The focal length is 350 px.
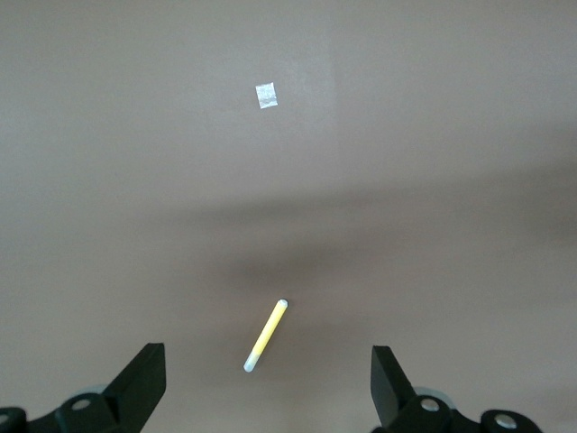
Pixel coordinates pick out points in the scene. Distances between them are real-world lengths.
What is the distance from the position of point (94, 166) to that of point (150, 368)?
0.432 m

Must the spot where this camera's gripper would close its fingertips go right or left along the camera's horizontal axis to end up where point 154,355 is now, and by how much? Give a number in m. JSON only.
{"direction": "left", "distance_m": 0.044}

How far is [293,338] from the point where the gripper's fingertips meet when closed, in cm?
40.7

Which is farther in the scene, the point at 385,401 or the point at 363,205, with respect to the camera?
the point at 363,205

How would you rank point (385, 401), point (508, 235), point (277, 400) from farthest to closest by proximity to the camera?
point (277, 400), point (508, 235), point (385, 401)

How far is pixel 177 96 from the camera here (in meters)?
0.463

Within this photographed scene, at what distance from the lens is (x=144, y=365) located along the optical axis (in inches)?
5.11

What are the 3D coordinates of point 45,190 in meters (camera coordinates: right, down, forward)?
(-0.347, -0.042, 0.489)

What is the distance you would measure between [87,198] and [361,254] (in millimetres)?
403

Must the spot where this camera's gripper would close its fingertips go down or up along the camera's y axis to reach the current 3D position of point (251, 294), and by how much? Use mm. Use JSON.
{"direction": "down", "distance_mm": 51}

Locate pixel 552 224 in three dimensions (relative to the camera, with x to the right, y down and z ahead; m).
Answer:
(0.388, 0.006, 0.515)

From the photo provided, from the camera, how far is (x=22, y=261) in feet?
1.681

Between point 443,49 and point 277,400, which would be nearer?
point 443,49

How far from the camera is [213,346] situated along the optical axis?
0.553m

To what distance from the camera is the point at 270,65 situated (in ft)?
1.497

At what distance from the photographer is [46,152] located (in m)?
0.476

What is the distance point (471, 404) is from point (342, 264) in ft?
1.128

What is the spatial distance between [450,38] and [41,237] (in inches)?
24.88

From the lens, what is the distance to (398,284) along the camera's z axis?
533 millimetres

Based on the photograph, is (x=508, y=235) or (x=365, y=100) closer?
(x=365, y=100)

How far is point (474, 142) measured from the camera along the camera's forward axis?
485 mm

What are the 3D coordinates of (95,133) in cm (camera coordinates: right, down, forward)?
(-26.7, -11.8, 47.2)

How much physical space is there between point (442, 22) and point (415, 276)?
0.351 m

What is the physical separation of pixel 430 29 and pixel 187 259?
0.458 meters

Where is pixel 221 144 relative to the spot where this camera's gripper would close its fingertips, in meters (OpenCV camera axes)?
(-0.086, -0.166, 0.315)

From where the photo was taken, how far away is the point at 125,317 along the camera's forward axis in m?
0.538

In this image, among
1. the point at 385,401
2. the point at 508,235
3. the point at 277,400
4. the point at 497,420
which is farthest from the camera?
the point at 277,400
